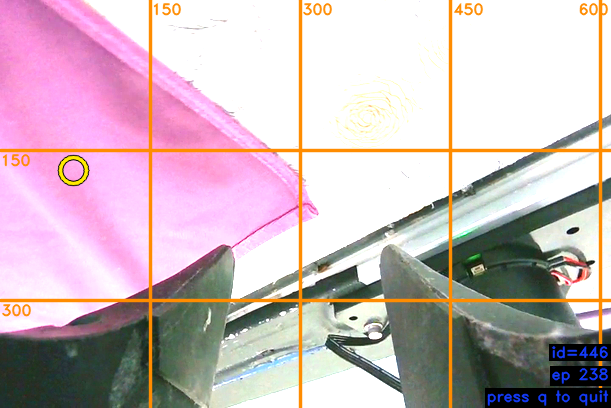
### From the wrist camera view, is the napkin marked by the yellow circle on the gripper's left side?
yes

